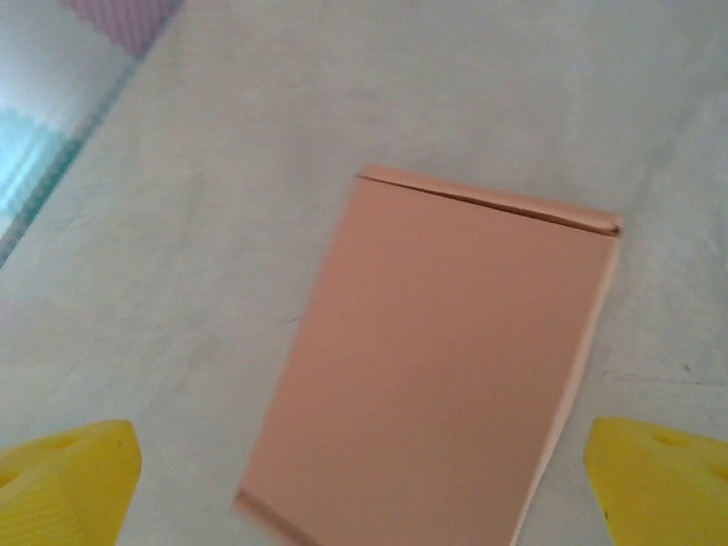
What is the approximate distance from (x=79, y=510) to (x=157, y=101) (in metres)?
0.319

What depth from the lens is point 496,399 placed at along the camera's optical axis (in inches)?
5.81

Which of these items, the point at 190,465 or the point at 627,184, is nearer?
the point at 627,184

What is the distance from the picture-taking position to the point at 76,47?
1.105ft

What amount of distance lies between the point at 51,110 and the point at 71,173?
2.00 inches

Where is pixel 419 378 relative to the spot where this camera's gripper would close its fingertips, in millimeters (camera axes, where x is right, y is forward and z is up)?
(21, 67, -2)

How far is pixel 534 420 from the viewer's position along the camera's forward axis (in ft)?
0.465

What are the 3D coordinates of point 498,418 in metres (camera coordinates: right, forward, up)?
(0.046, 0.146, -0.047)

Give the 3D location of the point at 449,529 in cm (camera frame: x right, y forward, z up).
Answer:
(3.0, 14.6, -8.4)

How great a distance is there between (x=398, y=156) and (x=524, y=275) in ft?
0.351

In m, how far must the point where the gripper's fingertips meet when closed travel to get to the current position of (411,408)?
0.070

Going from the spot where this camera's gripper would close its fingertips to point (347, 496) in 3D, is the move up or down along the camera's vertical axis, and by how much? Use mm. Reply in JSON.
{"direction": "down", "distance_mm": 46}

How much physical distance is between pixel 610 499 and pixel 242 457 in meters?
0.192

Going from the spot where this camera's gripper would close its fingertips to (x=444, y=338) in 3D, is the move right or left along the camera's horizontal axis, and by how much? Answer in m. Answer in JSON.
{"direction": "right", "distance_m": 0.030}

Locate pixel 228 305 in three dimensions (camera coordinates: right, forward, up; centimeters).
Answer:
(-7.5, 25.9, -1.8)

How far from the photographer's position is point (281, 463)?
0.577 ft

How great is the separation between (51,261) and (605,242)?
1.235 feet

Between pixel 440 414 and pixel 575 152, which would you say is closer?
pixel 440 414

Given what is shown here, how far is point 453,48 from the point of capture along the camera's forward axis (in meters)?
0.231

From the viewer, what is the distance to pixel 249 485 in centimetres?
18.0

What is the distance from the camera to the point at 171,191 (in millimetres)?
301

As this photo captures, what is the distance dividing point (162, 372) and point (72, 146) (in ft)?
0.771

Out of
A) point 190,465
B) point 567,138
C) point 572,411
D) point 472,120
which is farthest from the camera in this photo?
point 190,465

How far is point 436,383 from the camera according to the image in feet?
0.516

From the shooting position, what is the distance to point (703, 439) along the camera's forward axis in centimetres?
7.8

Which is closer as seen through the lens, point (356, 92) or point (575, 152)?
point (575, 152)

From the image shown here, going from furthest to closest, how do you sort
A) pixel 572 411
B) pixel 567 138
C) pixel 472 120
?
pixel 472 120 > pixel 567 138 > pixel 572 411
